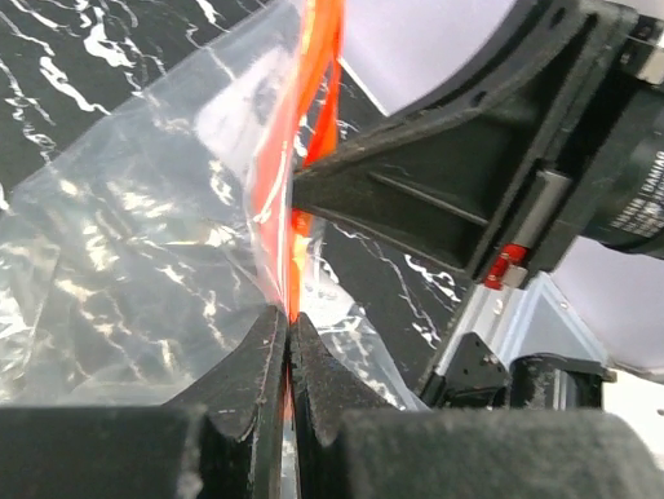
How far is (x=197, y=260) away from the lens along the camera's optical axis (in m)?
0.379

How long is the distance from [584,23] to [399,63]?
1.560ft

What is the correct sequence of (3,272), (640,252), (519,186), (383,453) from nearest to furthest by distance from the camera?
(383,453) < (519,186) < (640,252) < (3,272)

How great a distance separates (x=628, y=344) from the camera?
0.713m

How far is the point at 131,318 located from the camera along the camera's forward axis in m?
0.346

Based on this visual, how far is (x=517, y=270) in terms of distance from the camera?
0.624 ft

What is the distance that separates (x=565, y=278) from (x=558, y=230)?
0.568 metres

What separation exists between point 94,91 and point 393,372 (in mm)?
356

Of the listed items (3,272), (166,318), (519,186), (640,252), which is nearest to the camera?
(519,186)

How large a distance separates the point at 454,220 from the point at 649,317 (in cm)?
60.5

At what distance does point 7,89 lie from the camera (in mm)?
347

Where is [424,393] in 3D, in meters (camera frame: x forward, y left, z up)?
(0.494, -0.089, -0.139)

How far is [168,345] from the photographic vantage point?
1.140ft

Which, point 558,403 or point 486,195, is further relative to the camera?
point 558,403

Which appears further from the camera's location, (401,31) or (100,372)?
(401,31)

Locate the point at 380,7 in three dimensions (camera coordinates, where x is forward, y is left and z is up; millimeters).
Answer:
(579, -54, 273)

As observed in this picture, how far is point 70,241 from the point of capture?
344 millimetres

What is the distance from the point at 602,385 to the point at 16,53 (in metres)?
0.507

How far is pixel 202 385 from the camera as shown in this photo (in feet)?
0.294

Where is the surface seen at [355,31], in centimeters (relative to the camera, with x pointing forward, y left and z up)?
(60.9, -2.8, 25.9)

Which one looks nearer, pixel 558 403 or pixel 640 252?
pixel 640 252

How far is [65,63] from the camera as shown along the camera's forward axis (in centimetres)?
38.1
